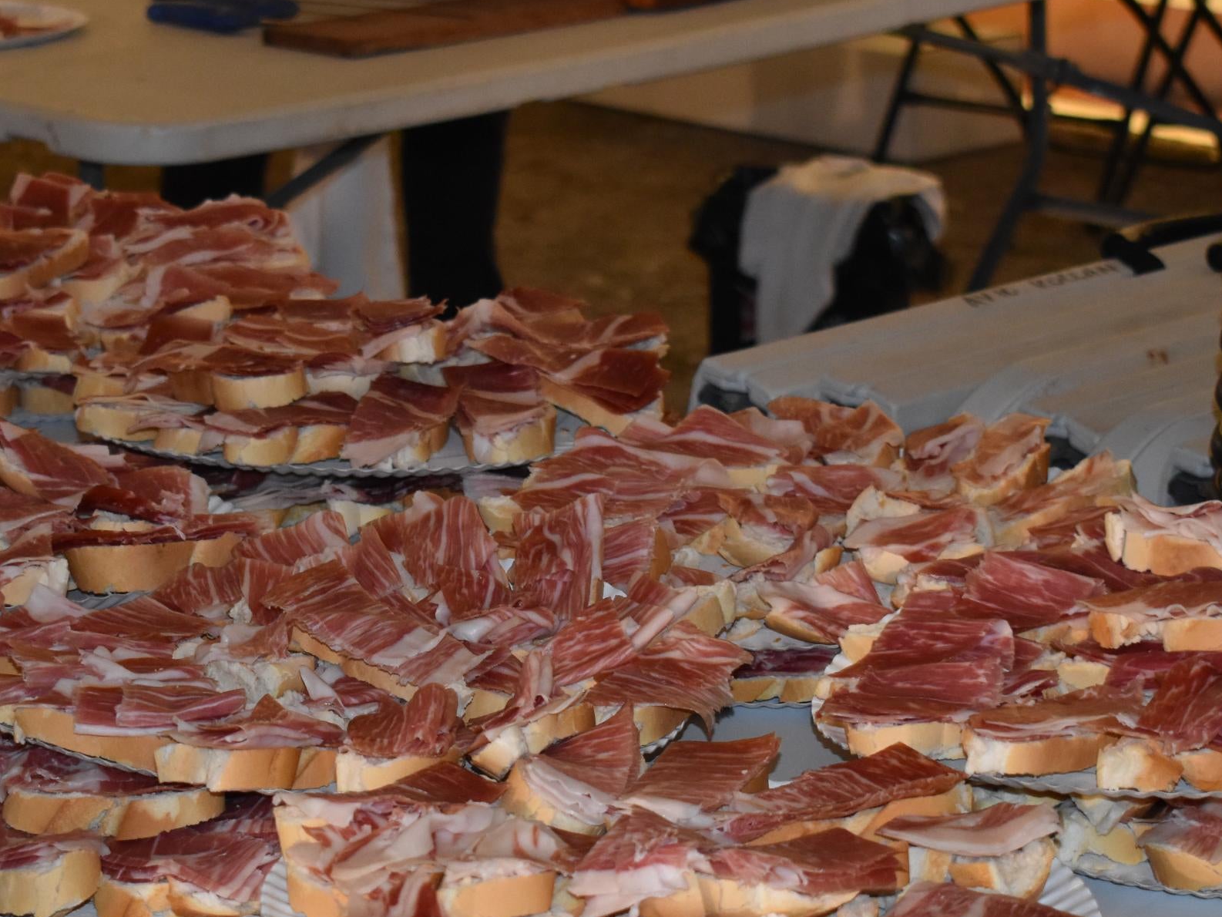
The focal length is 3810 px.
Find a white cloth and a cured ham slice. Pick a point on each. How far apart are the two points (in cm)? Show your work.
White cloth: at (817, 232), depth ≈ 399.4 cm
Cured ham slice: at (838, 795), depth ≈ 155.9 cm
Offset across the image ≈ 47.6 cm
Depth offset = 399.4 − 155.9 = 243.5 cm
Total distance = √(offset across the image² + depth offset²) = √(47.6² + 243.5²) = 248.1 cm
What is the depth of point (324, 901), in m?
1.504
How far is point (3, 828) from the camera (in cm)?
161.3
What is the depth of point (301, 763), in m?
1.617
